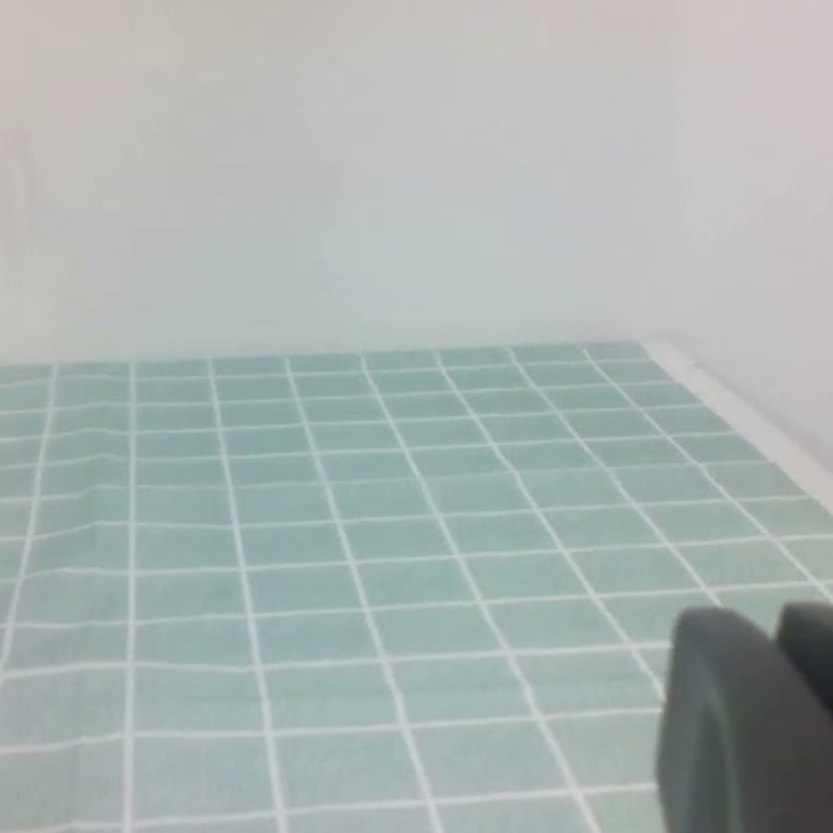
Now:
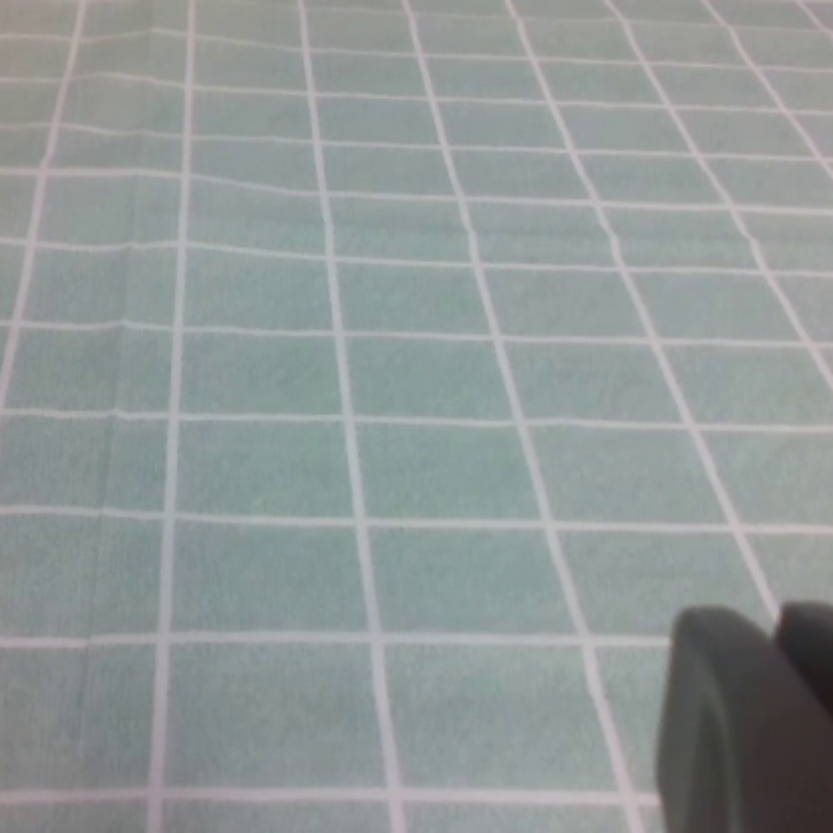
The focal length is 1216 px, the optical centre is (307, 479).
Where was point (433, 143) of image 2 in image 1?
[356, 606]
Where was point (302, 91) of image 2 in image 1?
[234, 567]
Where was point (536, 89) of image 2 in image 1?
[443, 544]
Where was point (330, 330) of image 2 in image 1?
[273, 810]
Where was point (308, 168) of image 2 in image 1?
[243, 642]
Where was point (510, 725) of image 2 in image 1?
out of view
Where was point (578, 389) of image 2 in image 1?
out of view
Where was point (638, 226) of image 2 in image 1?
[548, 672]
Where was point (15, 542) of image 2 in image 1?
out of view
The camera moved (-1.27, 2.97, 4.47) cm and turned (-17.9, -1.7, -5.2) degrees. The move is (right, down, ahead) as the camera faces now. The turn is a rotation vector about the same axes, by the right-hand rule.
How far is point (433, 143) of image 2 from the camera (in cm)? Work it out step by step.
In image 1: (356, 606)
Lens distortion: small
With the camera's turn undone = (356, 606) rotated by (17.9, 1.7, 5.2) degrees = (399, 228)
Parallax in y = 228 - 143 = 85 px
Pixels from centre = 228 - 479 = -251 px
Depth = (focal length * move down - pixels from centre * move ahead) / parallax = (1216 * 2.97 - (-251) * 4.47) / 85 = (3611.52 - (-1121.97)) / 85 = 4733.49 / 85 = 55.7 cm
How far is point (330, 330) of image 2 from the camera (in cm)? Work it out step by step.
In image 1: (273, 810)
Lens distortion: small
With the camera's turn undone = (273, 810) rotated by (17.9, 1.7, 5.2) degrees = (298, 420)
Parallax in y = 420 - 330 = 90 px
Pixels from centre = 420 - 479 = -59 px
Depth = (focal length * move down - pixels from centre * move ahead) / parallax = (1216 * 2.97 - (-59) * 4.47) / 90 = (3611.52 - (-263.73)) / 90 = 3875.25 / 90 = 43.1 cm
